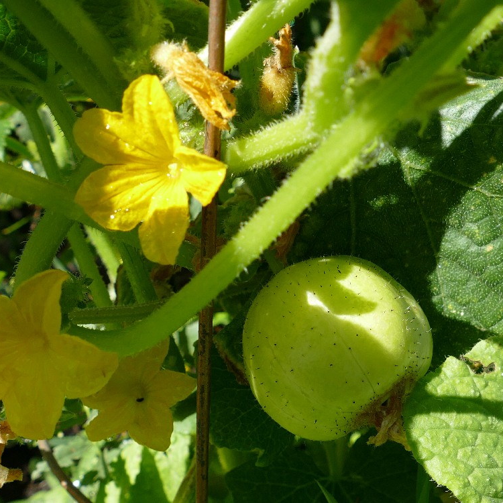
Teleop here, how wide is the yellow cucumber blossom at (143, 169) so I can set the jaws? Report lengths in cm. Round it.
approx. 4 cm

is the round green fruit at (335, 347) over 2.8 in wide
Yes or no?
no

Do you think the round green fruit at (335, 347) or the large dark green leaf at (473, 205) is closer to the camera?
the round green fruit

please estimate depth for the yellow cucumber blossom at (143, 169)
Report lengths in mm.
approx. 263 mm

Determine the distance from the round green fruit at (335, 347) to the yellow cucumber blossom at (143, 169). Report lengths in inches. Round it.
approx. 3 in

